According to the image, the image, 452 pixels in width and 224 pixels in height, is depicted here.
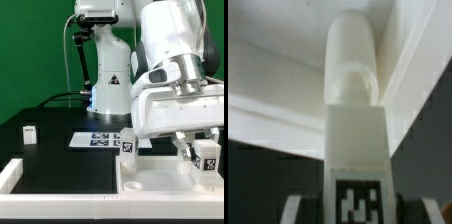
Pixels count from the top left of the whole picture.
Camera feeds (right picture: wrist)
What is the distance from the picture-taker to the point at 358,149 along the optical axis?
7.9cm

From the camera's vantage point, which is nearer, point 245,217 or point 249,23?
point 249,23

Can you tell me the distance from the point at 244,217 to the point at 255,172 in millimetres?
88

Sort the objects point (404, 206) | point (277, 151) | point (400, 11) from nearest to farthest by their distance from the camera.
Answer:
point (404, 206)
point (400, 11)
point (277, 151)

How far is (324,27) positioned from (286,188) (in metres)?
0.157

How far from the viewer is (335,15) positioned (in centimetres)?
12.3

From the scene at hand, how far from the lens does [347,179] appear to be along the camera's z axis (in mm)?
75

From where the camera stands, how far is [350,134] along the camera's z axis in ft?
0.265

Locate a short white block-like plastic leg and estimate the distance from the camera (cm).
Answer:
(357, 157), 7.8 cm

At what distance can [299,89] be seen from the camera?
5.27 inches

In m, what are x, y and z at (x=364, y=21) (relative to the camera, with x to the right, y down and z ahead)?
(0.016, -0.033, 0.122)

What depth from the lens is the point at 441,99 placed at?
170 mm

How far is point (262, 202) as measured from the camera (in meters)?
0.266

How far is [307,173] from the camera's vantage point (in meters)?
0.230

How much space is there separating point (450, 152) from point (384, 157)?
0.566 ft

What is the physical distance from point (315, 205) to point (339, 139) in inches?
0.69

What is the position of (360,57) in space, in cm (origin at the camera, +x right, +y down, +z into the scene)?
(1.1, -1.7, 10.8)

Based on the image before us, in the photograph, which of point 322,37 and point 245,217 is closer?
point 322,37
